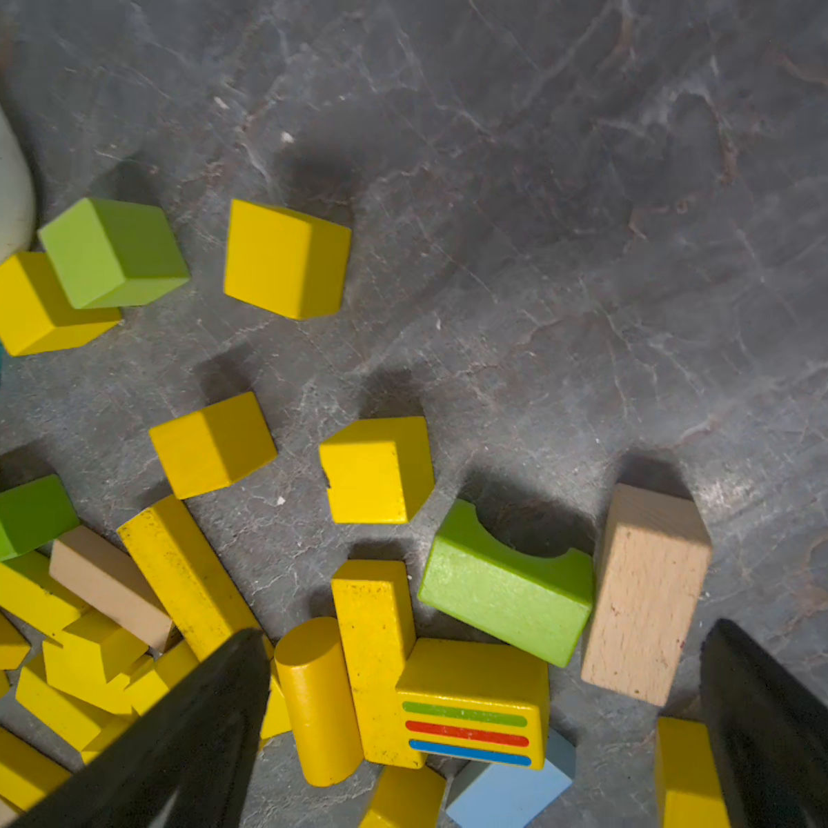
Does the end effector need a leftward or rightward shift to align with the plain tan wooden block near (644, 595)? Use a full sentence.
Relative to my fingers, the plain tan wooden block near (644, 595) is on my right.
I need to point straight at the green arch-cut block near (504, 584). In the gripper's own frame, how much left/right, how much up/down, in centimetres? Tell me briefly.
It's 0.8 cm right and 3.7 cm down.
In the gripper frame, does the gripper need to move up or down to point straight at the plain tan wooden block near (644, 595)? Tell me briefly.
It's down in the gripper's frame.
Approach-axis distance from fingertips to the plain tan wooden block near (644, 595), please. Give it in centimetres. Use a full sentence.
The forward distance from the fingertips along the gripper's pointing direction to the plain tan wooden block near (644, 595) is 4.5 cm.
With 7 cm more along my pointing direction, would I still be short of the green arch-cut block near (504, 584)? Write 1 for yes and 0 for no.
0
